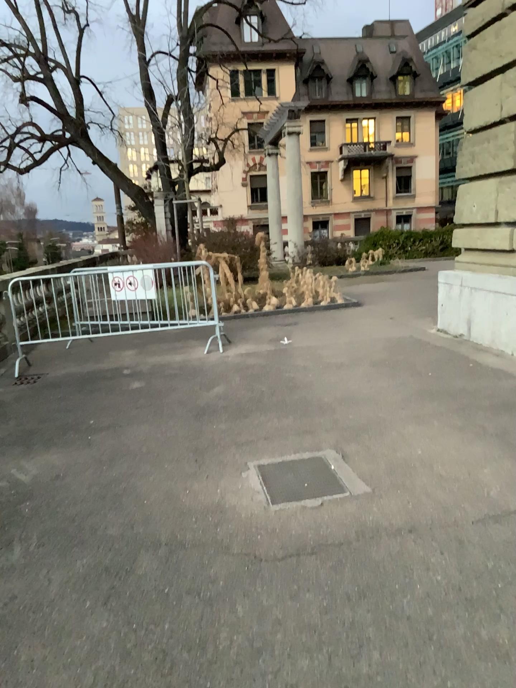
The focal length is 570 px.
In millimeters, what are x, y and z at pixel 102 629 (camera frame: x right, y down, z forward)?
(-587, 1110, 2166)

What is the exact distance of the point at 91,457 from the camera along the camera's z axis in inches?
155

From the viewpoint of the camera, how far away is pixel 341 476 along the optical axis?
10.8 ft

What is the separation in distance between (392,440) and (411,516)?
1.00 meters

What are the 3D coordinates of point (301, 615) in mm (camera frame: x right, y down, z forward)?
(165, 1043, 2133)

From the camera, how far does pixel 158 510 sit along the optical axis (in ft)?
10.1

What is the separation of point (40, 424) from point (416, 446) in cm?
305

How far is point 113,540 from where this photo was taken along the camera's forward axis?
282 cm

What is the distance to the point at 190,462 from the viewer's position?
370 cm

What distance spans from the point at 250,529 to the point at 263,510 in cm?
19

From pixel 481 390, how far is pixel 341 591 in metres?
2.85

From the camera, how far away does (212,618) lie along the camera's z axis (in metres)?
2.16

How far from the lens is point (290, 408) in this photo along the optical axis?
4613 millimetres

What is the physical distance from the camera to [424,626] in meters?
2.02

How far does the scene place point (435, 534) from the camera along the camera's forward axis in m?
2.58

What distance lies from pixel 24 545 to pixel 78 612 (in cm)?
73

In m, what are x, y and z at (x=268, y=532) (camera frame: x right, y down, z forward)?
(0.06, 0.94, 2.75)
